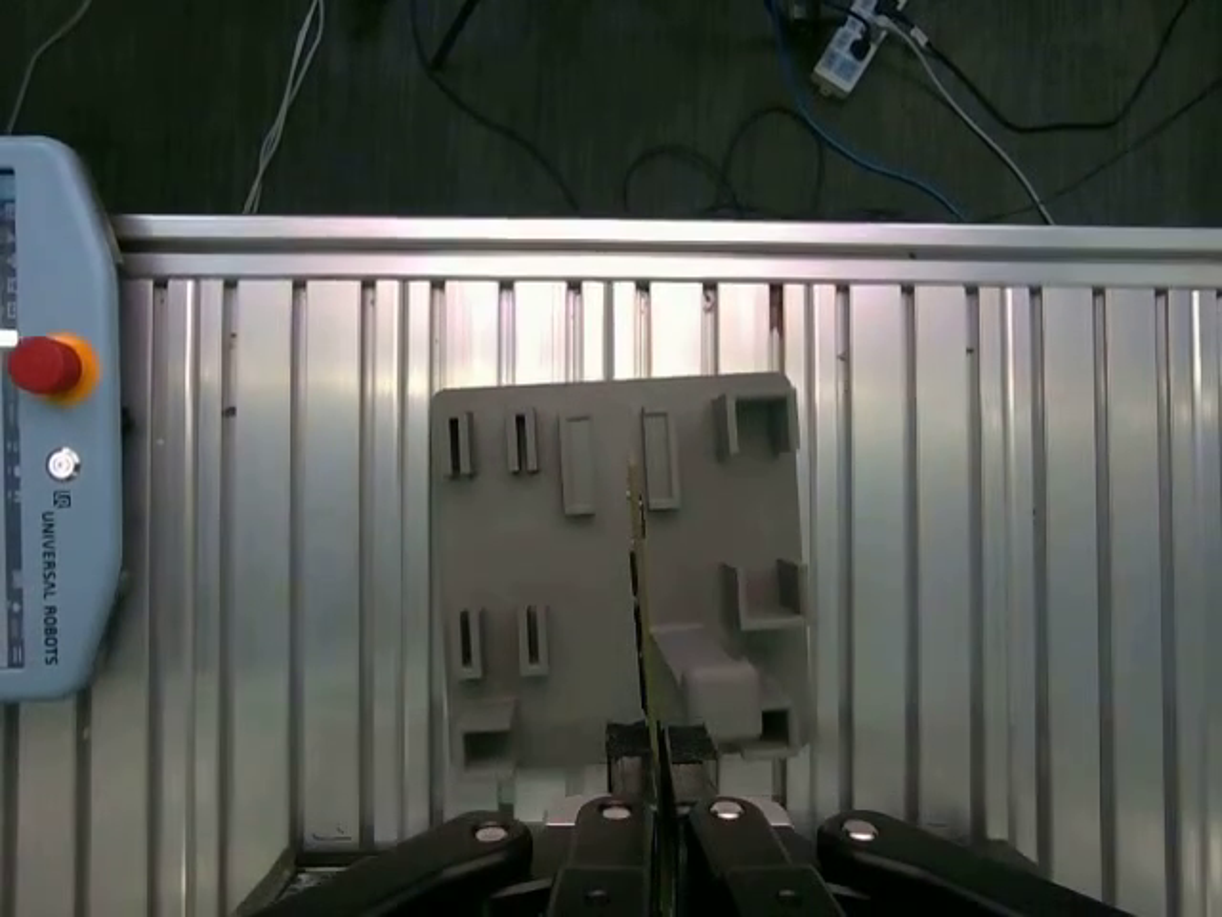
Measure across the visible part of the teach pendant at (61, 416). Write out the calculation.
True span ≈ 29.0 cm
Opposite edges: (61, 144), (61, 696)
Apparent span = 696 - 144 = 552 px
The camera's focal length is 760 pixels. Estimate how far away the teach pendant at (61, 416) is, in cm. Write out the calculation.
Distance from the camera = focal length × true span / apparent span = 760 × 29.0 / 552 = 39.9 cm
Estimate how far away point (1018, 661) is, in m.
0.45
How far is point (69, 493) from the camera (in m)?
0.39
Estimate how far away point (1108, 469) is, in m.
0.45
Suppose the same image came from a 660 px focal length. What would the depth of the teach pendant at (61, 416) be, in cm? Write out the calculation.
Distance from the camera = focal length × true span / apparent span = 660 × 29.0 / 552 = 34.7 cm
